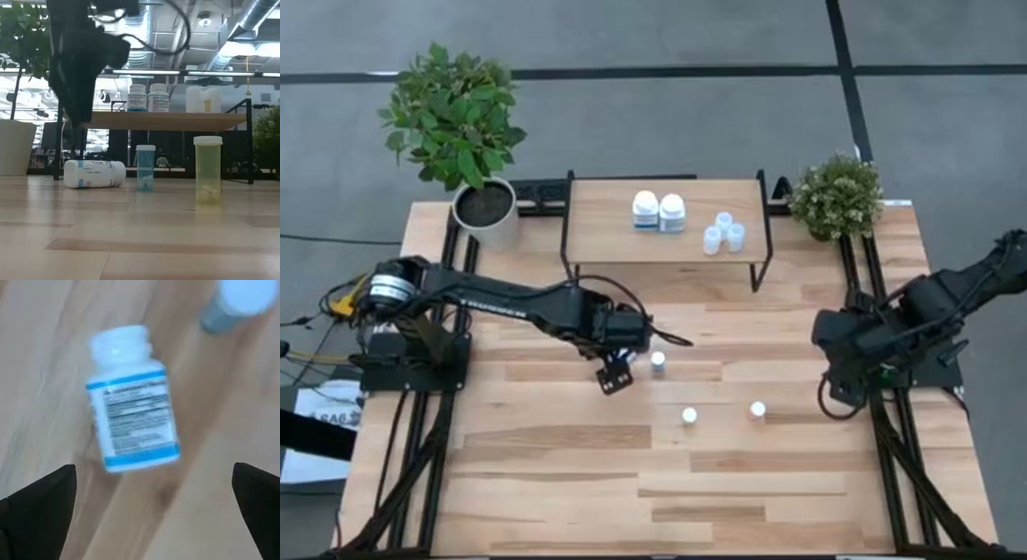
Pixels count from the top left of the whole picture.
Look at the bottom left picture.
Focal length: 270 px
the blue-edged label @ 132,420 offset left or right of the fingertips:
left 0.9 cm
the blue-edged label @ 132,420 forward distance from tips along the gripper's pointing direction:
5.3 cm
up/down move to align with the blue-edged label @ 132,420 (tool frame):
up 0.7 cm
